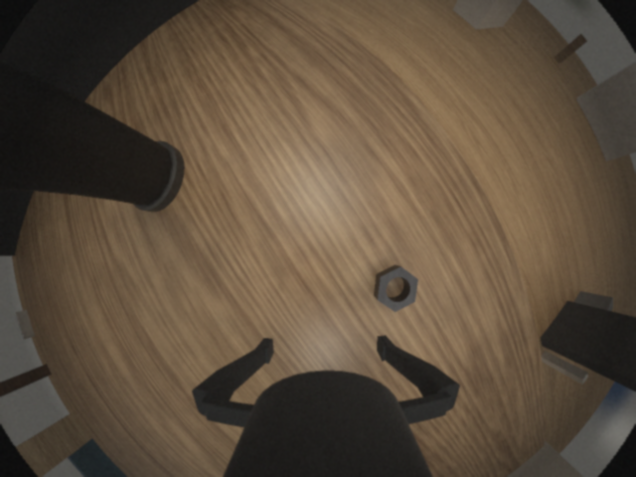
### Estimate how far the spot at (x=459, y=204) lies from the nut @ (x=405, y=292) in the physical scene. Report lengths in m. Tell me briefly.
approx 0.117 m

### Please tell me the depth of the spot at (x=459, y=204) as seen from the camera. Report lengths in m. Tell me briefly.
The camera is 0.220 m from the spot at (x=459, y=204).

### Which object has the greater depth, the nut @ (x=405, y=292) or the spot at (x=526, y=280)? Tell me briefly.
The spot at (x=526, y=280) is farther.

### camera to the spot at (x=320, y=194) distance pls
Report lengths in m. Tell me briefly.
Close to 0.228 m.

